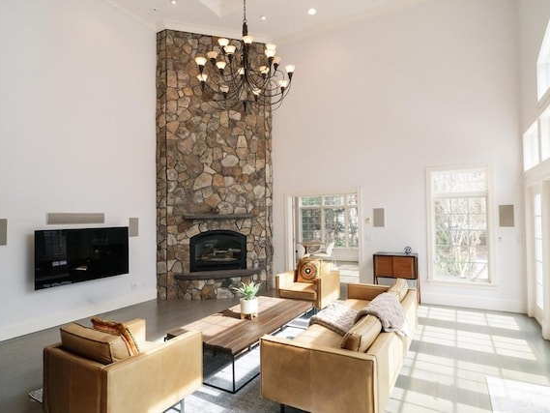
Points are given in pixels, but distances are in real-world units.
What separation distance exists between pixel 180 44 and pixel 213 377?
612 cm

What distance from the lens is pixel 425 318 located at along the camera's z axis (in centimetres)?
497

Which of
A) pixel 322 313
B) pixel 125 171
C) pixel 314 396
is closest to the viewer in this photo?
pixel 314 396

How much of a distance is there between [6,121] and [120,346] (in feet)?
13.0

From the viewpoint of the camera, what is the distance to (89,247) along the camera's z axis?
5363 mm

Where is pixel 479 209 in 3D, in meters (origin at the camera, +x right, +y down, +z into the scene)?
(3.48, 0.05, 5.50)

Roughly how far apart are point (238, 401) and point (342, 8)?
21.9 feet

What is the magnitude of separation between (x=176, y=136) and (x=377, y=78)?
13.4 ft

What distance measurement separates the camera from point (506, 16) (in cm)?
520

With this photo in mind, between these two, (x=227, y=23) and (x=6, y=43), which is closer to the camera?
(x=6, y=43)

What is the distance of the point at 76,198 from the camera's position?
5327 millimetres

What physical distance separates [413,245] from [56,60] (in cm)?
652

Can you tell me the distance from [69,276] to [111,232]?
35.9 inches

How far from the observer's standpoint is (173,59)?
6.65 m

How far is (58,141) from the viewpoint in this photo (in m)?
5.11

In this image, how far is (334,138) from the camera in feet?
22.1

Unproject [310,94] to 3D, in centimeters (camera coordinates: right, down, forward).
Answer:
(77, -240, 706)

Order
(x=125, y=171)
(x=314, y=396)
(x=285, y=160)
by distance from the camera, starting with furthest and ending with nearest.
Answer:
(x=285, y=160), (x=125, y=171), (x=314, y=396)

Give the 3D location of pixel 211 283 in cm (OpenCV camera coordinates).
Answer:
(-123, 150, 648)

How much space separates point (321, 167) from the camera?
6902 millimetres

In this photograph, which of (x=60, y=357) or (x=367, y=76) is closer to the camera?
(x=60, y=357)

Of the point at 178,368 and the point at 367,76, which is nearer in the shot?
the point at 178,368

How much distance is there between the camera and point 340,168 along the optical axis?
667 centimetres
